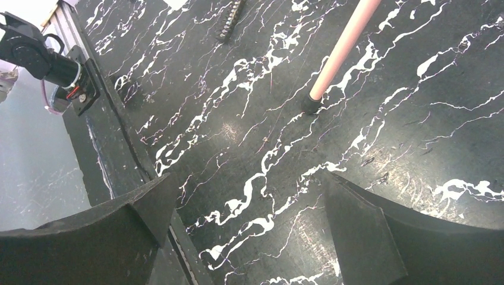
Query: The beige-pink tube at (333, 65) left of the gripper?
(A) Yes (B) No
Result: (B) No
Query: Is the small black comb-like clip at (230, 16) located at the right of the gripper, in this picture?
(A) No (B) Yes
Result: (A) No
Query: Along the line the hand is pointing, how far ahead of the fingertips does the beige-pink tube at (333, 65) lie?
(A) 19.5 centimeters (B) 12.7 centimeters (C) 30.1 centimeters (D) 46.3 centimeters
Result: (B) 12.7 centimeters
